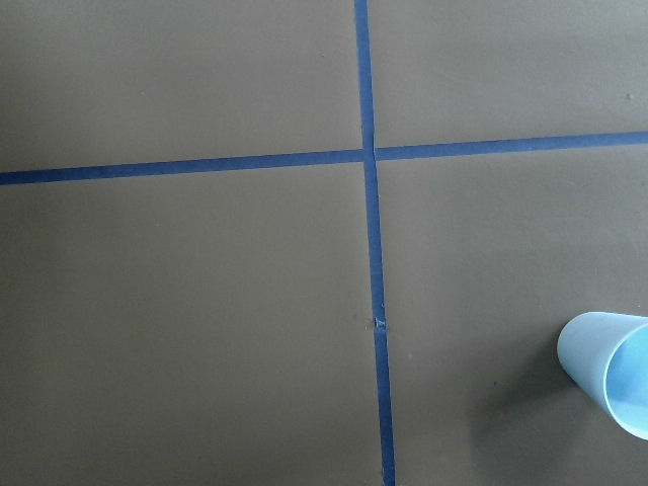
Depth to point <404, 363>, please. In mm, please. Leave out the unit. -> 372
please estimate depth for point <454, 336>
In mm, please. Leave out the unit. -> 371
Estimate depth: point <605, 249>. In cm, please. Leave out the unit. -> 36.9
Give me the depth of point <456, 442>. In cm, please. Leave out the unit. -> 37.4
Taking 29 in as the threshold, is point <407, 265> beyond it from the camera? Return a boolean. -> False
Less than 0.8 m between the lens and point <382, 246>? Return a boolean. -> True
